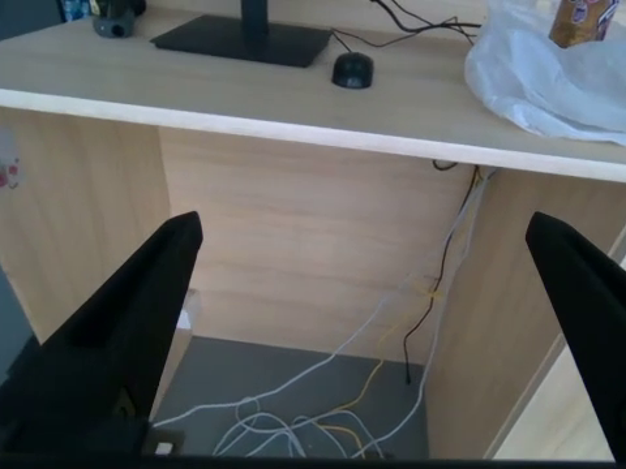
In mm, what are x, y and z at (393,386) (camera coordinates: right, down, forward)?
(233, 436, 1193)

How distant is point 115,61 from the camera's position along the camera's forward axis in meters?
0.530

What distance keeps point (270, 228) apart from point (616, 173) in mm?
777

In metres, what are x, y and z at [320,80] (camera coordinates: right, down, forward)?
(0.011, -0.192, 0.530)

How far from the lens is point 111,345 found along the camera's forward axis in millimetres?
81

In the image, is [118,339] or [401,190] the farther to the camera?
[401,190]

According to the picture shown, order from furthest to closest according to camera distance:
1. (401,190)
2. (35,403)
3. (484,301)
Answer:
1. (401,190)
2. (484,301)
3. (35,403)

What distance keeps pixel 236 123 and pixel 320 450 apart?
951 mm

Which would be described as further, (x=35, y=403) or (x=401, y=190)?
(x=401, y=190)

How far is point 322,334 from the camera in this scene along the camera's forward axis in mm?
1263

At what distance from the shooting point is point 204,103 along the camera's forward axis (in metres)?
0.437

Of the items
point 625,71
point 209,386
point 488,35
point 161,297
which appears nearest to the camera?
point 161,297

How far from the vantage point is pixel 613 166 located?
38.5 cm

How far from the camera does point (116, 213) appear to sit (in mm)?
841

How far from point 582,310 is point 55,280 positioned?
78.7 centimetres

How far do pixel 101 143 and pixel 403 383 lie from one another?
0.969 metres

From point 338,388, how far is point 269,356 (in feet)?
0.758

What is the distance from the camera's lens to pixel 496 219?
2.615ft

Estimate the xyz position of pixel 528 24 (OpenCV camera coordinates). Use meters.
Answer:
(0.241, -0.235, 0.458)

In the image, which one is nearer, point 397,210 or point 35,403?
point 35,403

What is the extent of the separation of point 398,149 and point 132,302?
1.144ft

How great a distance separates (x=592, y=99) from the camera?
38.0 centimetres

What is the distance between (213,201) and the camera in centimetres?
103.0
